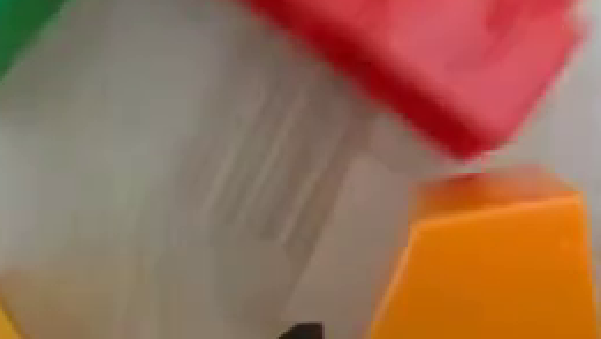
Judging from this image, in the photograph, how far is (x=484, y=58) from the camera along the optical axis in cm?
9.0

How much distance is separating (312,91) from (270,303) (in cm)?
3.6

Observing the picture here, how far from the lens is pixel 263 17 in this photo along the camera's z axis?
0.410 ft

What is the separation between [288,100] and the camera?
126 mm

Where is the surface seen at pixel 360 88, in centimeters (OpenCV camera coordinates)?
(1.0, -1.3, 12.3)

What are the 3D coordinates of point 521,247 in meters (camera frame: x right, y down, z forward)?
(0.024, 0.008, 0.077)

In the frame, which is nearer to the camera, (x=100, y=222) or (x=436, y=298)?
(x=436, y=298)

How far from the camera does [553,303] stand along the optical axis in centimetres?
7.7

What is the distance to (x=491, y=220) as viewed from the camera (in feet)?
0.26

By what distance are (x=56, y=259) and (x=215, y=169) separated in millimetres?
32

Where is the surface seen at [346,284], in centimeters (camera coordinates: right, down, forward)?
(0.8, 2.0, 12.5)

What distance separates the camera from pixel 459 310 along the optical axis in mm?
78

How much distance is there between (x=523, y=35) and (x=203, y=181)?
6.1 centimetres

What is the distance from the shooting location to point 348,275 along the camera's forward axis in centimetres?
12.5

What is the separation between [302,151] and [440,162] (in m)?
0.02

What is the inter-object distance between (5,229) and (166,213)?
28mm

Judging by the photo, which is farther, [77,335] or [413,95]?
[77,335]

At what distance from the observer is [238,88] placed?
4.99 inches

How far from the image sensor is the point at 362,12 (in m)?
0.09

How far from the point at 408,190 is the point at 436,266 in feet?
0.15
